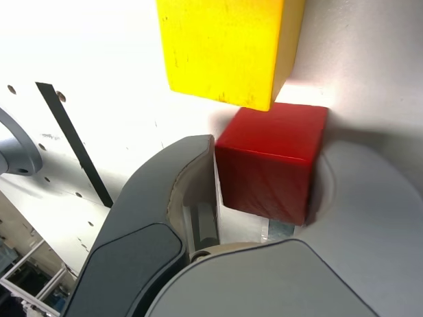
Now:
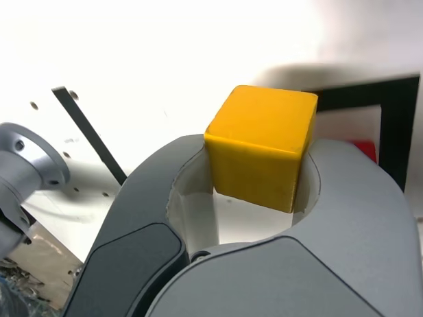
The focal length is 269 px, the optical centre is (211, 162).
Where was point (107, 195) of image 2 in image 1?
[80, 195]
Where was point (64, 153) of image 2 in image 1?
[39, 144]
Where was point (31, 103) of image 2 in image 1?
[9, 86]
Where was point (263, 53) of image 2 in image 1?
hidden
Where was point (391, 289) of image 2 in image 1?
on the gripper
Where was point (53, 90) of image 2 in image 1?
[37, 83]
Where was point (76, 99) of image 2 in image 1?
[63, 101]
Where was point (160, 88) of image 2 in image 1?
[163, 126]
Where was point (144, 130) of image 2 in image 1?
[135, 157]
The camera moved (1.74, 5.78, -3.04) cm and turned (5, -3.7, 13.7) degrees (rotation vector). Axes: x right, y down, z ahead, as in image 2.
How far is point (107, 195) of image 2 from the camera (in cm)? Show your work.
Same point in image 1: (80, 195)
Lens distortion: small
Corrected for the turn = (80, 195) rotated by (-5, 3.7, -13.7) degrees = (113, 246)
Shift in y = 246 - 195 = 51 px
Pixels from centre = 246 - 162 = 84 px
Depth = (focal length * move down - pixels from centre * move ahead) / shift = (269 * 5.78 - 84 * (-3.04)) / 51 = (1554.82 - (-255.36)) / 51 = 1810.18 / 51 = 35.5 cm
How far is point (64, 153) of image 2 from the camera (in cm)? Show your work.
Same point in image 1: (39, 144)
Lens distortion: small
Corrected for the turn = (39, 144) rotated by (-5, 3.7, -13.7) degrees = (65, 205)
Shift in y = 205 - 153 = 52 px
Pixels from centre = 205 - 162 = 43 px
Depth = (focal length * move down - pixels from centre * move ahead) / shift = (269 * 5.78 - 43 * (-3.04)) / 52 = (1554.82 - (-130.72)) / 52 = 1685.54 / 52 = 32.4 cm
